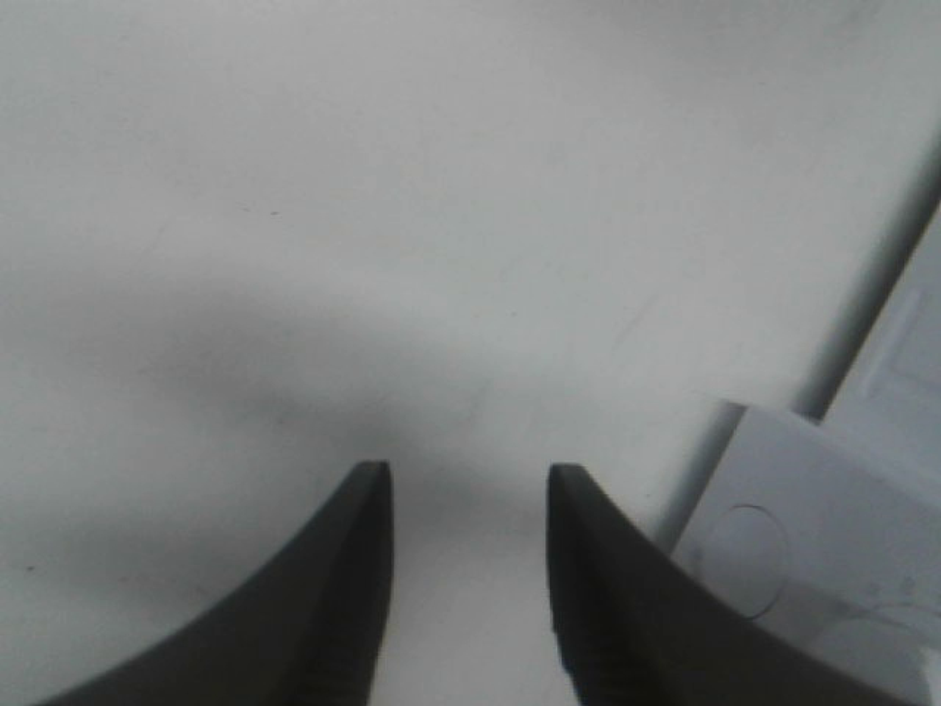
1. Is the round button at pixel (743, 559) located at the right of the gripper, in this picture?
Yes
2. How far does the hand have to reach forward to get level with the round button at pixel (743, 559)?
That'd be 10.3 cm.
